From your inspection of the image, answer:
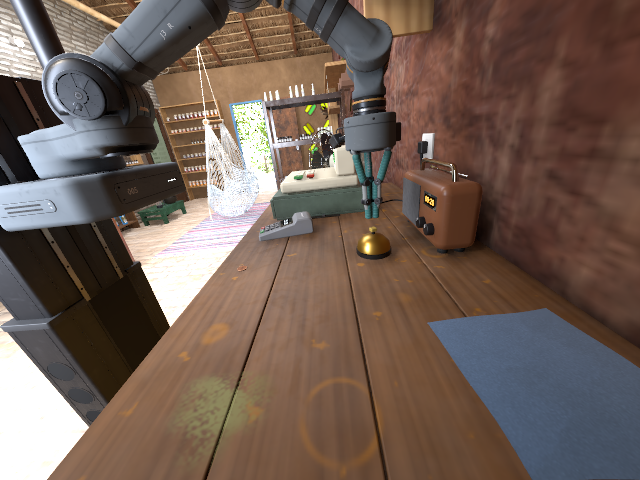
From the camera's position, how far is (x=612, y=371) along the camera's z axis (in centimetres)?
25.5

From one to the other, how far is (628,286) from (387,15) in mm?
823

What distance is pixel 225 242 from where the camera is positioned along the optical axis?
3157 mm

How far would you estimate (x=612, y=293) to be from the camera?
11.88 inches

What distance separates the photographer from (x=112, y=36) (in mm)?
327

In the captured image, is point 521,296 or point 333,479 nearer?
point 333,479

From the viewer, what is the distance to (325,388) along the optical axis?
0.901 feet

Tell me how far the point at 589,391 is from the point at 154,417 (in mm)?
469

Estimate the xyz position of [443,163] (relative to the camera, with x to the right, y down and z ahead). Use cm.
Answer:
(27.4, -17.0, 51.8)

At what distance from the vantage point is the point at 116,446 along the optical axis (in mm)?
244

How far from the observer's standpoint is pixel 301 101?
8.921 feet

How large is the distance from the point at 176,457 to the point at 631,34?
658 millimetres

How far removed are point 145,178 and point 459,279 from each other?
0.67 metres

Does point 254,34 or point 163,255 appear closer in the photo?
point 163,255

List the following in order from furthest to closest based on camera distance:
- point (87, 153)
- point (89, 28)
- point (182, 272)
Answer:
1. point (89, 28)
2. point (182, 272)
3. point (87, 153)

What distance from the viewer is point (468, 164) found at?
58.2 centimetres

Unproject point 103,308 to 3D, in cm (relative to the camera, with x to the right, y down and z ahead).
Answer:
(-54.7, 17.3, 58.9)

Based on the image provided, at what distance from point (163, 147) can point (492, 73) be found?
6.69 meters

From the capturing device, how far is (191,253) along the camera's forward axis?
115.89 inches

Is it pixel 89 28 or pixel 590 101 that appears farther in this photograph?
pixel 89 28

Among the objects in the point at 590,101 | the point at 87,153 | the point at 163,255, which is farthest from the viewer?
the point at 163,255

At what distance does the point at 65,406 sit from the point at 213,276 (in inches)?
60.41

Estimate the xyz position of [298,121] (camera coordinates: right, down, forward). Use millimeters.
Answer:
(-520, -2866, 5645)
